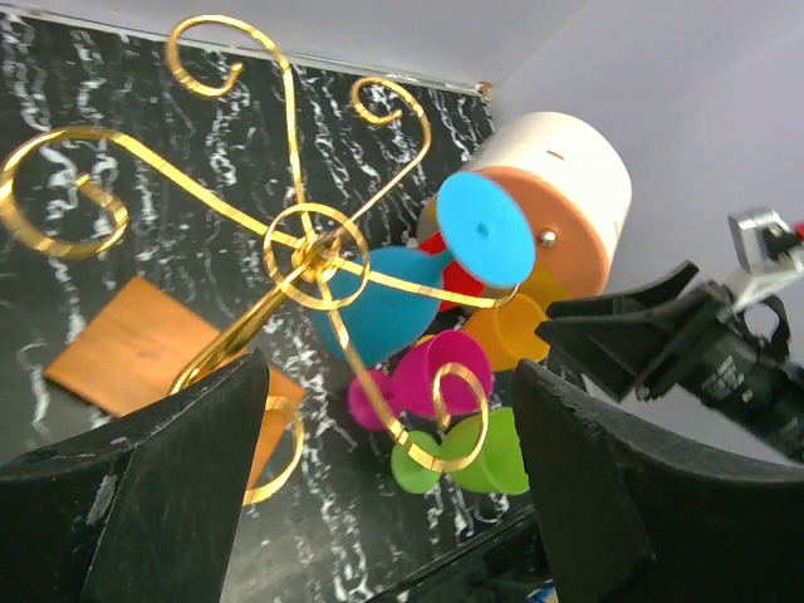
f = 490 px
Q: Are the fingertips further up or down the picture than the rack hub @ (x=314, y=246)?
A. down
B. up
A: A
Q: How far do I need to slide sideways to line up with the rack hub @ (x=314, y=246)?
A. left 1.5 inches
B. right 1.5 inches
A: A
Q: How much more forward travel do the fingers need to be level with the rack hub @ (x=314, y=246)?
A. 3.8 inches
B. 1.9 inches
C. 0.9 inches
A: A
